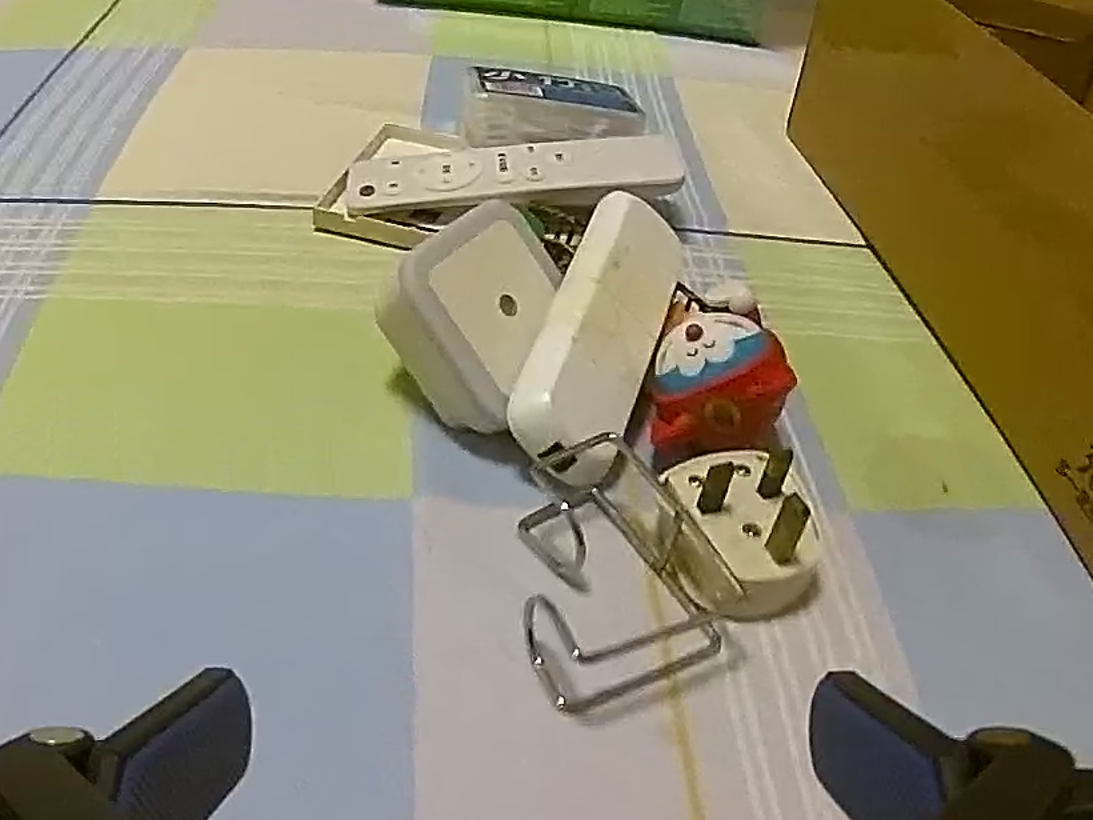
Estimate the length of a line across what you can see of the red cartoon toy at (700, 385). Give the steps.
True span ~ 4.4 cm
Edge pixels: (651, 371), (783, 409)
Apparent span = sqrt((783 - 651)**2 + (409 - 371)**2) = 137 px
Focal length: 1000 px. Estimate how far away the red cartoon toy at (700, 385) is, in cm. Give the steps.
Depth = focal length * true span / apparent span = 1000 * 4.4 / 137 = 32.1 cm
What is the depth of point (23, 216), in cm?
39.0
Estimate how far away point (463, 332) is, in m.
0.30
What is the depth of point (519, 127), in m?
0.44
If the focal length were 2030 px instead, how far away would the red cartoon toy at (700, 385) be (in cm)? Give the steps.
Depth = focal length * true span / apparent span = 2030 * 4.4 / 137 = 65.2 cm
